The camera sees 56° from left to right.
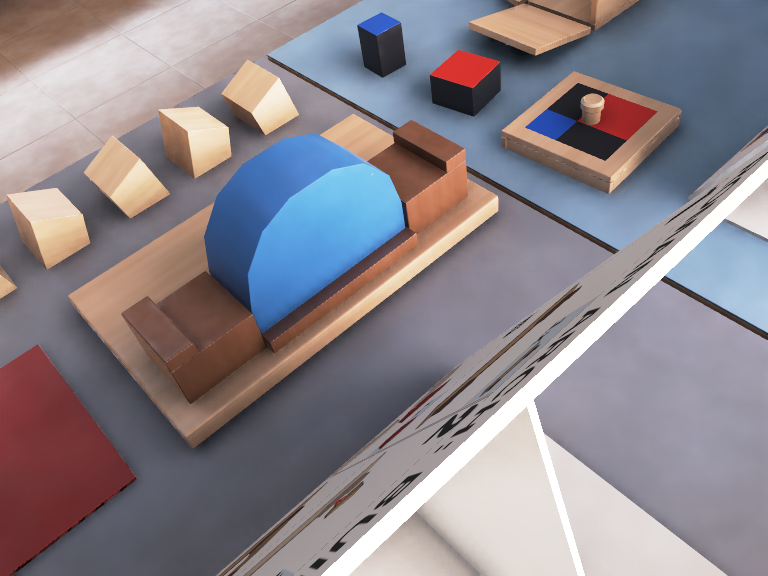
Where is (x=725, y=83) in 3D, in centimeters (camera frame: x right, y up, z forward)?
(29.3, 17.5, 62.1)

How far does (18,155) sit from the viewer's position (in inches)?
79.50

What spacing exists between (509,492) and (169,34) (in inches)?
94.56

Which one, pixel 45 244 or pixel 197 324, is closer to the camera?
pixel 197 324

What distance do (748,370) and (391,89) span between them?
402mm

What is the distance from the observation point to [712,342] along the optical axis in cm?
45.2

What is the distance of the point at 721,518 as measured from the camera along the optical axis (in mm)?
381

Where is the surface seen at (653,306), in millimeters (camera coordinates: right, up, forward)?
(177, -12, 477)

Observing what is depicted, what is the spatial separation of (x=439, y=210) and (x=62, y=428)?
0.969 feet

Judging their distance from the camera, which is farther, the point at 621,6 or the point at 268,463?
the point at 621,6

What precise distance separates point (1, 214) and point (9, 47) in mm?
2181

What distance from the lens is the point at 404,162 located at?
20.67 inches

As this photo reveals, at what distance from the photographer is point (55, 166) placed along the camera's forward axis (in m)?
1.961

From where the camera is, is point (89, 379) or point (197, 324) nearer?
point (197, 324)

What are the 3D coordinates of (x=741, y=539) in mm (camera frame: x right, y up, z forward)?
(184, -129, 372)

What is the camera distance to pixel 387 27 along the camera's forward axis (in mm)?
670

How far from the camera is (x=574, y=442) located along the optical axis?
0.420m

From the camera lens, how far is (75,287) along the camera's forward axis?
56.1 centimetres

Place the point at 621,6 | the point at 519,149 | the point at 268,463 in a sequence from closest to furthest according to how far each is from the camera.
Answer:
the point at 268,463
the point at 519,149
the point at 621,6

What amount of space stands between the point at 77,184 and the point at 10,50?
85.17 inches

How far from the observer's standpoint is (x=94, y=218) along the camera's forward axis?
614 mm

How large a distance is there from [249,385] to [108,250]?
0.210 metres

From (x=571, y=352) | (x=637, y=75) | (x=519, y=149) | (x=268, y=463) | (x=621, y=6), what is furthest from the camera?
(x=621, y=6)
